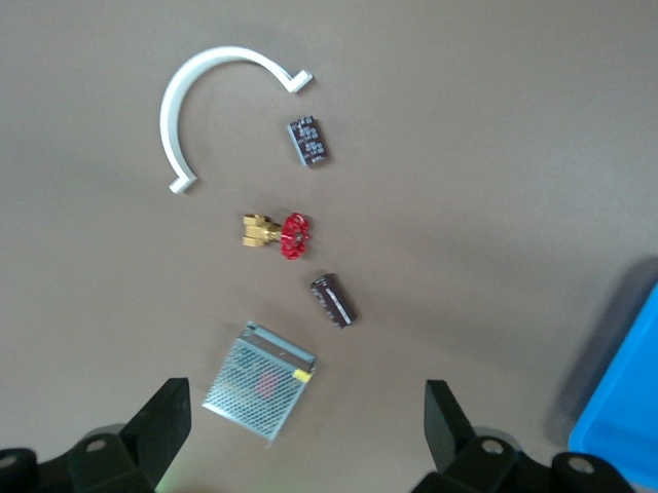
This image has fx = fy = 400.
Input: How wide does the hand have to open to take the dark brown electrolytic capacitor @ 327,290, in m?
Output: Approximately 0.03 meters
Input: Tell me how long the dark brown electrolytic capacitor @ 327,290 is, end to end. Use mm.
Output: Approximately 65 millimeters
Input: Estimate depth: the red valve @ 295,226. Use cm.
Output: Approximately 43 centimeters
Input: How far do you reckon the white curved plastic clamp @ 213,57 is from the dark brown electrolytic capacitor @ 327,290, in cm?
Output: Approximately 28 centimeters
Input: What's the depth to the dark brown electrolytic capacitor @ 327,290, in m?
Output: Approximately 0.46 meters
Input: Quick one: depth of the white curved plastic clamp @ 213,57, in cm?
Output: Approximately 41 centimeters
